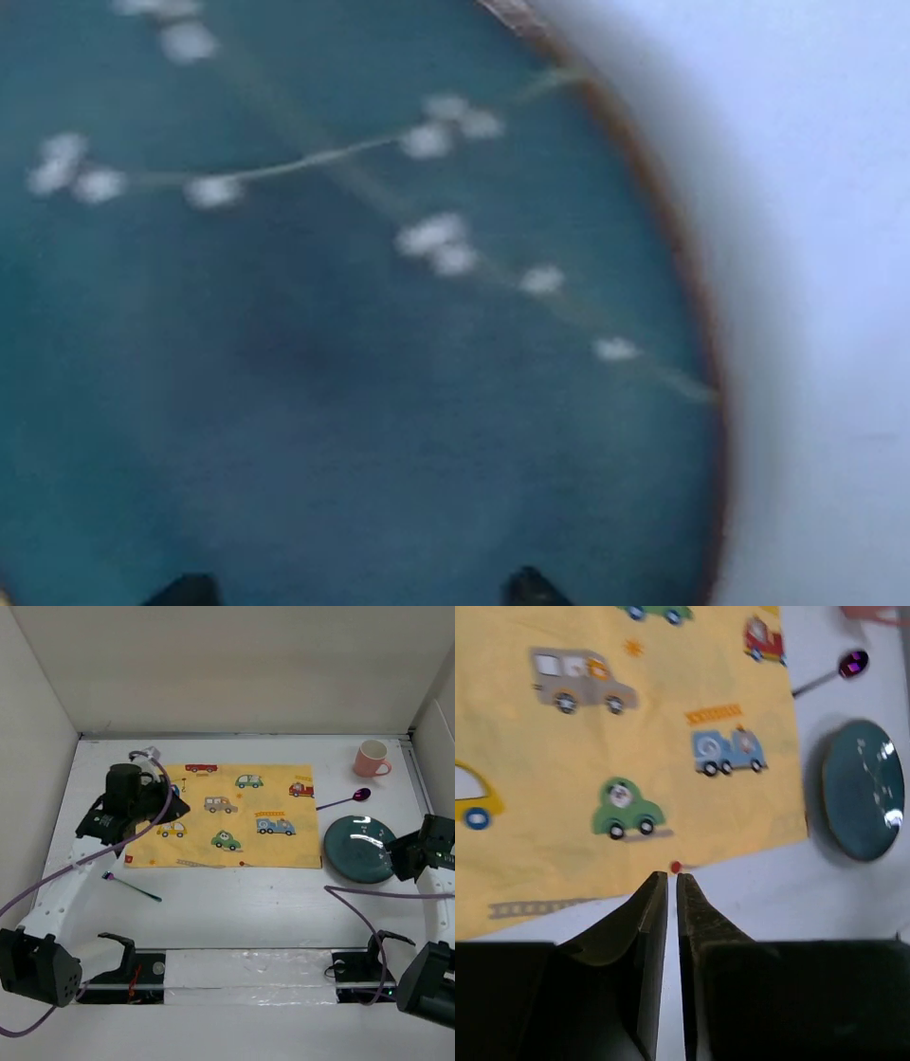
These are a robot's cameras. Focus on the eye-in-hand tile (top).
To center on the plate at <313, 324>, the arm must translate left.
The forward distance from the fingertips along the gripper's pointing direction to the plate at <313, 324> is 9.4 cm.
